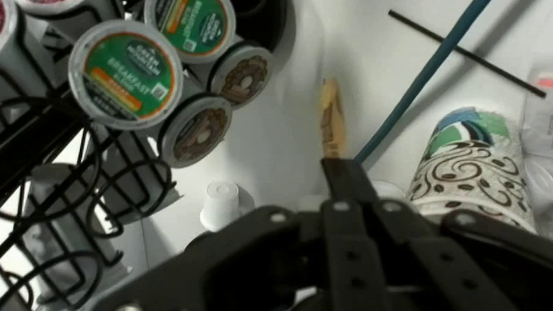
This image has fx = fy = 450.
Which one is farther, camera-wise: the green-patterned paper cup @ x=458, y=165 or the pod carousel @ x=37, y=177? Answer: the green-patterned paper cup
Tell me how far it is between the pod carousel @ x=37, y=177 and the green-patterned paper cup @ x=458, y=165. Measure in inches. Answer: approx. 9.3 in
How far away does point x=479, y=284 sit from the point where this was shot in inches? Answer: approx. 3.6 in
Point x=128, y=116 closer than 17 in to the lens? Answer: yes
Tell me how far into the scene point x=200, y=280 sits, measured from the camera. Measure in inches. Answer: approx. 3.7 in
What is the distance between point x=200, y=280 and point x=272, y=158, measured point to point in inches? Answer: approx. 14.3 in
